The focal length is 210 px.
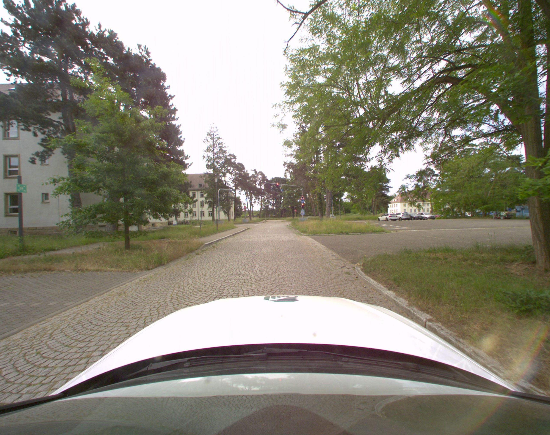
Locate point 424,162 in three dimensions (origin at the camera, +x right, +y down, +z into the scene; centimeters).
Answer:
(451, -165, 623)

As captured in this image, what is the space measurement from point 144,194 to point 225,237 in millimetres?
7986

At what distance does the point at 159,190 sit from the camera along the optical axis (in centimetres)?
923

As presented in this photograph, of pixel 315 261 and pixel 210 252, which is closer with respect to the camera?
pixel 315 261

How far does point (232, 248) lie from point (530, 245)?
31.5 feet

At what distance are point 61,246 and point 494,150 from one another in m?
19.5

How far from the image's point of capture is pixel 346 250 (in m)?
8.93

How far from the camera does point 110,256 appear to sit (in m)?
8.44

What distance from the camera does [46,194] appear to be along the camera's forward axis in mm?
19750

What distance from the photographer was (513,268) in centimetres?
440

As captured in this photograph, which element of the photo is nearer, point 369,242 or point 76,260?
point 76,260

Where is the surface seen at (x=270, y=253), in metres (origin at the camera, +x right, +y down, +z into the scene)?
(-0.16, 1.43, 8.31)

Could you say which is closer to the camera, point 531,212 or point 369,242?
point 531,212

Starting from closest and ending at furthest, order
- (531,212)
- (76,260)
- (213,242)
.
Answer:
(531,212) < (76,260) < (213,242)

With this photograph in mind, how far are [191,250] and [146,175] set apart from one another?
13.2ft

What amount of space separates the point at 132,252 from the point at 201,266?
13.4ft

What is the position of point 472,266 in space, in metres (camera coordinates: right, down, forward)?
(4.71, 1.15, 4.92)

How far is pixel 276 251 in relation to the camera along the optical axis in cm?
900

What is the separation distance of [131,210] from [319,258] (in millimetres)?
7621

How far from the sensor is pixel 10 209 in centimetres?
1974

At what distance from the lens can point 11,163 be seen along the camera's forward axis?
20.4m

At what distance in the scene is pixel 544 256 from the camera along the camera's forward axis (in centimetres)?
413

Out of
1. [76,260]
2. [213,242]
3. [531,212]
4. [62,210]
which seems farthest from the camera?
[62,210]
